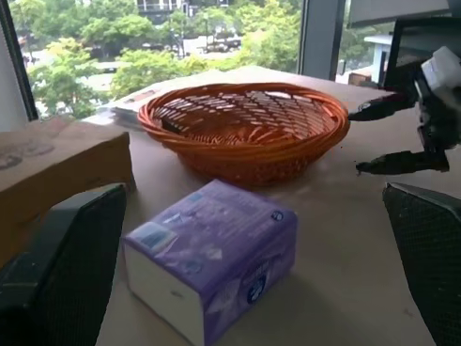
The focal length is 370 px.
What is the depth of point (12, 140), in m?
0.418
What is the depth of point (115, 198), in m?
0.092
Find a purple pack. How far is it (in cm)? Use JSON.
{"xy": [211, 254], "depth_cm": 25.5}
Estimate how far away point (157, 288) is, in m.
0.268
